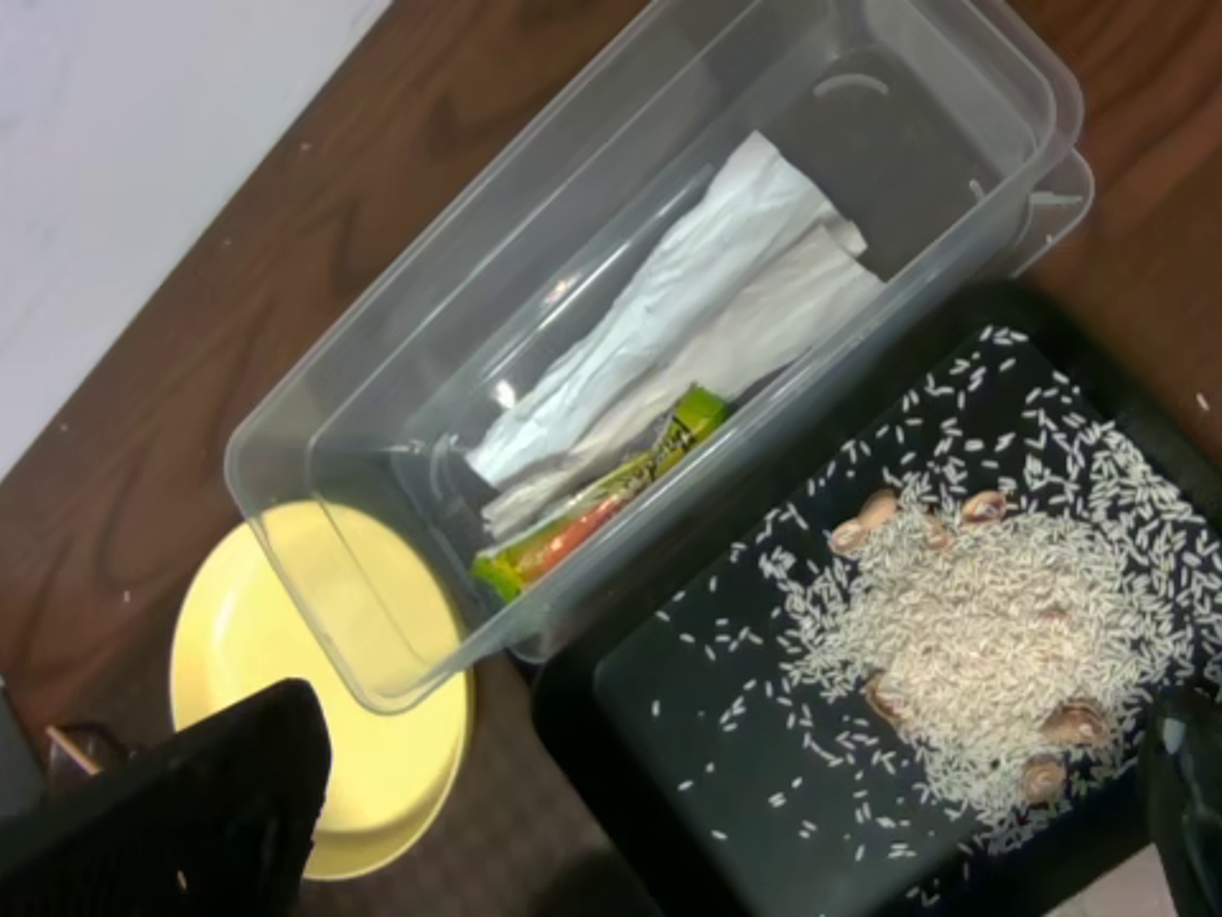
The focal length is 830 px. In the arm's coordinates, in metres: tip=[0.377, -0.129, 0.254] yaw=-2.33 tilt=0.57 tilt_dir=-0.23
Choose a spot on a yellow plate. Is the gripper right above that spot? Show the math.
Yellow plate: at (248, 645)
Where the gripper would land: (921, 576)
Gap right in the image ≈ -0.356 m
Gap up in the image ≈ -0.049 m
Image right, in the arm's axes = (cos(yaw), sin(yaw)) = (cos(-2.33), sin(-2.33)) = (-0.688, -0.725)
Image up, in the arm's axes = (-sin(yaw), cos(yaw)) = (0.725, -0.688)
Move = gap right · image right + gap up · image up = -0.356 · (-0.688, -0.725) + (-0.049) · (0.725, -0.688) = (0.209, 0.292) m
Target = tip + move = (0.377, -0.129) + (0.209, 0.292) = (0.586, 0.163) m
Length of the move = √(0.209² + 0.292²) = 0.359 m
Lined up (within 0.02 m)? 0.359 ≥ 0.02, so no
